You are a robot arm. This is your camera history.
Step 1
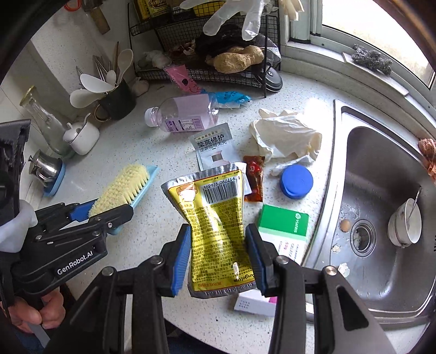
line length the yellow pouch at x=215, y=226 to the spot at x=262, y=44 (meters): 0.353
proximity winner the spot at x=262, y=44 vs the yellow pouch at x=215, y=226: yellow pouch at x=215, y=226
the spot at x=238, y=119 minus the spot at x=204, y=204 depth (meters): 0.168
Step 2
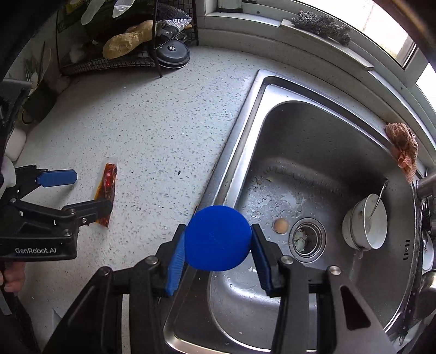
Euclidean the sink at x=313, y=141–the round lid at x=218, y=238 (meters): 0.289
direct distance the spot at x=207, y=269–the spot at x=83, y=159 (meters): 0.212
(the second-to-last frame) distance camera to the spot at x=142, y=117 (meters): 0.338
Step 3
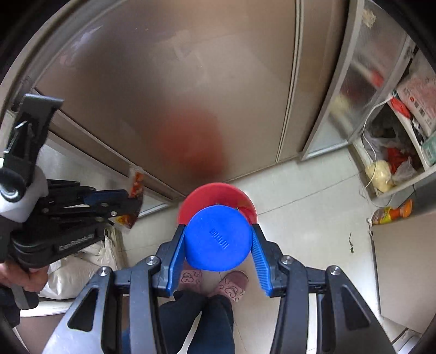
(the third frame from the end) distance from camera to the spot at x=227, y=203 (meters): 0.110
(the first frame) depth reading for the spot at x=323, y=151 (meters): 0.226
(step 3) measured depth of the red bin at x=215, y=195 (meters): 0.489
